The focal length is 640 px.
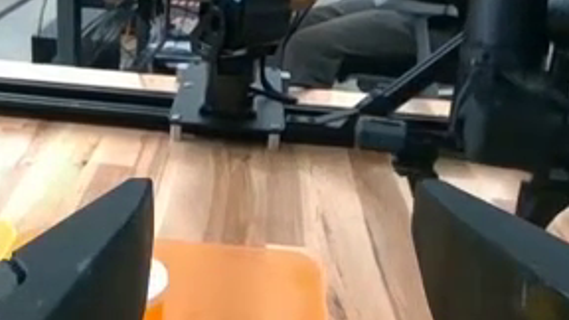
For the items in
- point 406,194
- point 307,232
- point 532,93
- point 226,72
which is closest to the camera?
point 532,93

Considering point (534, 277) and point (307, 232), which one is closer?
point (534, 277)

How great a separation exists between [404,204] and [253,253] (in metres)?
0.263

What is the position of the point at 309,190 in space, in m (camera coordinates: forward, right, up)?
(0.644, 0.023, -0.029)

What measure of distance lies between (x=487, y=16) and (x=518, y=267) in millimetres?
373

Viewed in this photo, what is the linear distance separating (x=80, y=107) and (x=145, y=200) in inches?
26.35

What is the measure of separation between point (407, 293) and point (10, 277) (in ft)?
1.540

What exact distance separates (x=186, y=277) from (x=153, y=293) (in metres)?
0.056

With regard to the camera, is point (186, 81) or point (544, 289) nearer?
point (544, 289)

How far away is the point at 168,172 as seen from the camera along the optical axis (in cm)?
64.6

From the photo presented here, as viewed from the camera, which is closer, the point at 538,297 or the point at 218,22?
the point at 538,297

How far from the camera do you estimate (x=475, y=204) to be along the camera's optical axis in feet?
0.321

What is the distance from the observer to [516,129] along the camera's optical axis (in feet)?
1.401

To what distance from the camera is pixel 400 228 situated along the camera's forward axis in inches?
23.65

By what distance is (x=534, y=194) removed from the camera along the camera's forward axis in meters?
0.442

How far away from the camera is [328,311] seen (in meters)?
0.484

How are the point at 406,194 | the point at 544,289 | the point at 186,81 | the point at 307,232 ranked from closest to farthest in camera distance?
the point at 544,289
the point at 307,232
the point at 406,194
the point at 186,81

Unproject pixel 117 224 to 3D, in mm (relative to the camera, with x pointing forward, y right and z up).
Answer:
(85, -22, -9)

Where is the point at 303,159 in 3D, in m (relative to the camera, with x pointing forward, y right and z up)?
(0.709, 0.019, 0.002)

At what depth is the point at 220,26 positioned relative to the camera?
692 mm

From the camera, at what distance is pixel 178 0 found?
1.729 m

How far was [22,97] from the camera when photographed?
73.9 centimetres

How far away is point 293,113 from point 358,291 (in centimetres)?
30.5
